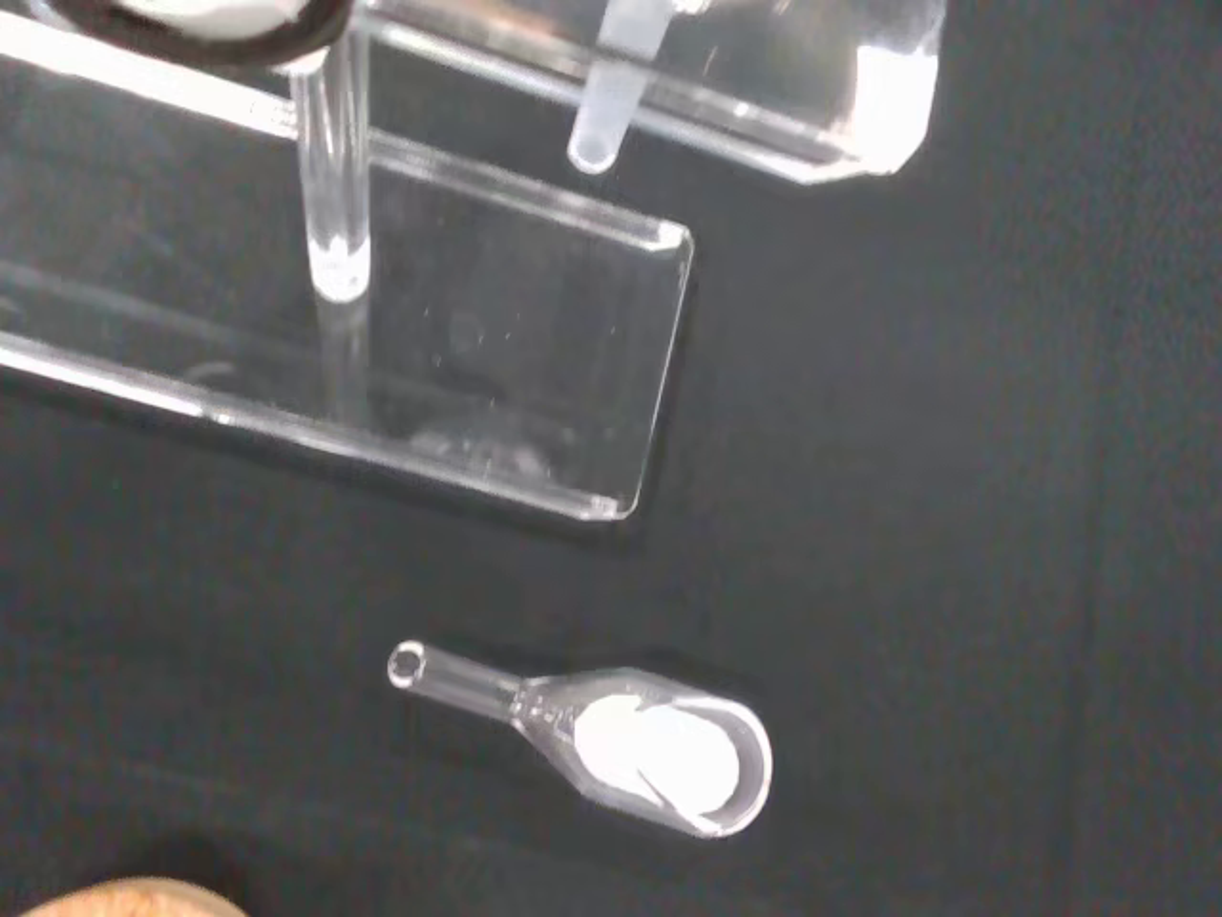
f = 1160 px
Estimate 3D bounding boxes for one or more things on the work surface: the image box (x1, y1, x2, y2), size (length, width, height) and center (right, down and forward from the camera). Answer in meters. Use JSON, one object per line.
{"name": "clear plastic scoop", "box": [388, 640, 771, 839], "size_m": [0.106, 0.035, 0.021], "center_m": [-0.008, 0.072, 0.314]}

